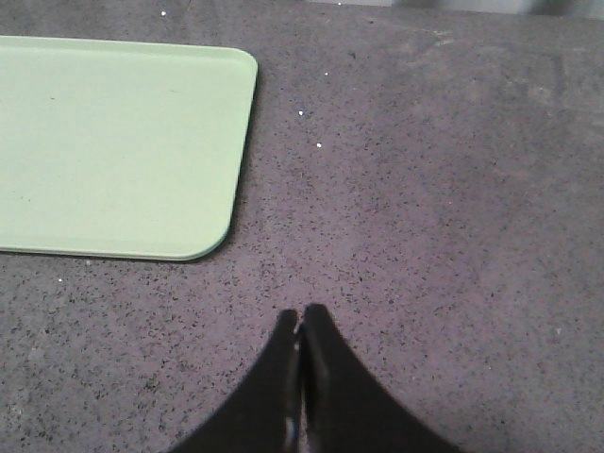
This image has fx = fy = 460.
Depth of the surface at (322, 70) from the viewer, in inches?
19.7 inches.
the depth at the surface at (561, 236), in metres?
0.370 metres.
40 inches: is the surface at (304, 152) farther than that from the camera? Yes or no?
No.
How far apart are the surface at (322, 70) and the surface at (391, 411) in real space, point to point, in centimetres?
46.8 centimetres.
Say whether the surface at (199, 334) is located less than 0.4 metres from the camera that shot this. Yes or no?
Yes.
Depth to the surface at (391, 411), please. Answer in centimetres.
7.0 centimetres.
